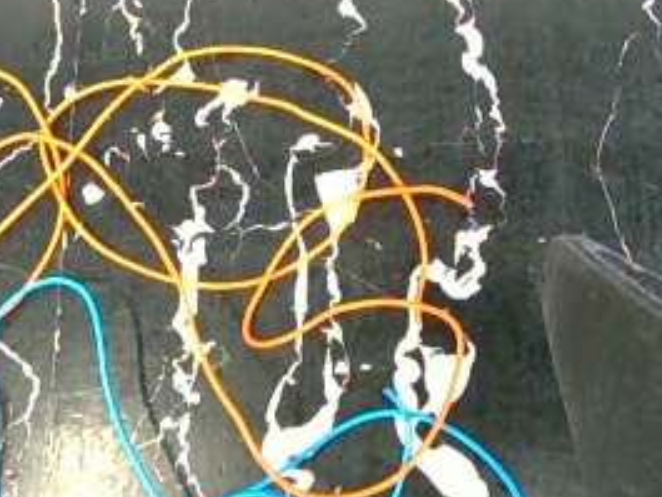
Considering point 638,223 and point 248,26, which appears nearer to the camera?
point 638,223

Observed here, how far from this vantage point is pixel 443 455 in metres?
0.290

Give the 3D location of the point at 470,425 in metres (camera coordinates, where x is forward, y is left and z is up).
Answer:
(0.290, -0.039, -0.050)

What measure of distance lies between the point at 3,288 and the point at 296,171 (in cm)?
10.1

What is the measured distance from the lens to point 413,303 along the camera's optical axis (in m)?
0.295

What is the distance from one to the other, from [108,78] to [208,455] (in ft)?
0.410

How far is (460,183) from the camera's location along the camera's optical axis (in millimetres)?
301

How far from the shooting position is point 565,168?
29.8 centimetres

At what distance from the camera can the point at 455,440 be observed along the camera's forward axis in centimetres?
29.0

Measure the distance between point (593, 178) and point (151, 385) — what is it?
0.483 ft

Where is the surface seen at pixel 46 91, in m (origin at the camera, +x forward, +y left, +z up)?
(0.321, 0.096, 0.053)

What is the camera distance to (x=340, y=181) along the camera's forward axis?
0.305m

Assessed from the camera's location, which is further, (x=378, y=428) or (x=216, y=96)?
(x=216, y=96)

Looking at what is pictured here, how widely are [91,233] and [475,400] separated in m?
0.129

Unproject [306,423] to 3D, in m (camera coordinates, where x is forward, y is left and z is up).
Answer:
(0.296, 0.008, -0.051)

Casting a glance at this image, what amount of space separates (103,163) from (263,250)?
2.40 inches

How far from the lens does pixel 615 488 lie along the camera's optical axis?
12.5 centimetres

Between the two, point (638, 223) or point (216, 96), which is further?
point (216, 96)

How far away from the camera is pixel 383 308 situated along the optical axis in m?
0.298

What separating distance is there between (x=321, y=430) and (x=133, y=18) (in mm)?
147

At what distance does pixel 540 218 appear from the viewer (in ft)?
0.973
